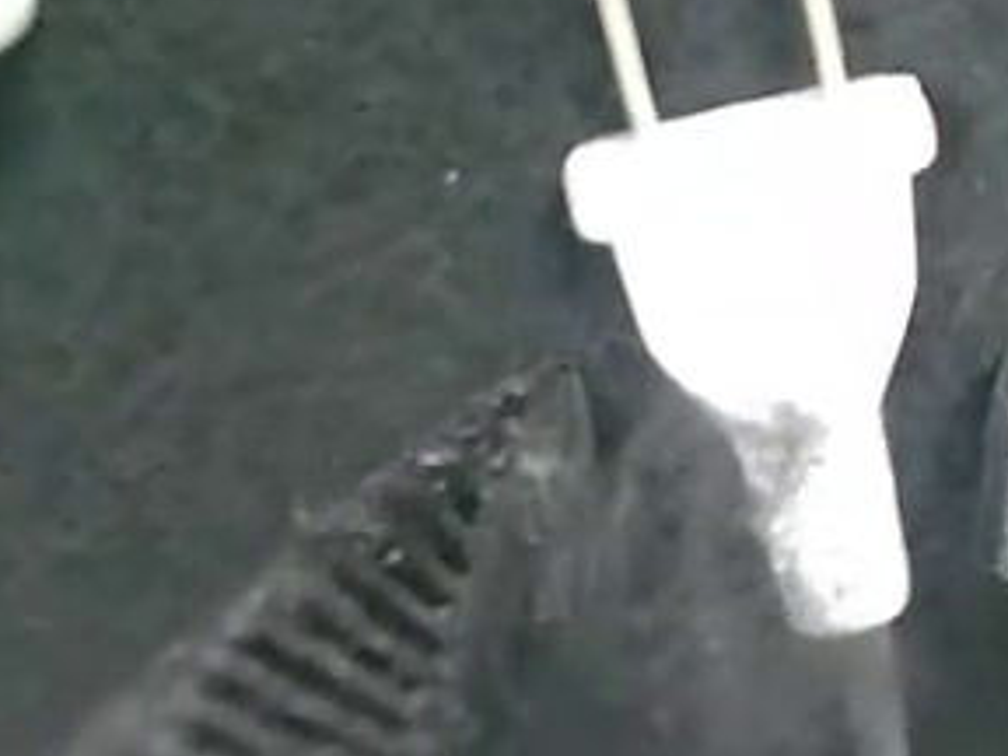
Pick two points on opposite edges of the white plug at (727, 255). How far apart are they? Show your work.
Physical size ≈ 2.2 cm
Edges: (606, 248), (913, 267)
Apparent size = √((913 − 606)² + (267 − 248)²) = 308 px
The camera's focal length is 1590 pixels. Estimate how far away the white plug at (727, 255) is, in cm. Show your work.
Distance from the camera = focal length × physical size / apparent size = 1590 × 2.2 / 308 = 11.4 cm
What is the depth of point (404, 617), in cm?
9.6
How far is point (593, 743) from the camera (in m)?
0.125
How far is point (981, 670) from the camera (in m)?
0.127
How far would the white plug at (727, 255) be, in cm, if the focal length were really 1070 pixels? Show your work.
Distance from the camera = focal length × physical size / apparent size = 1070 × 2.2 / 308 = 7.6 cm
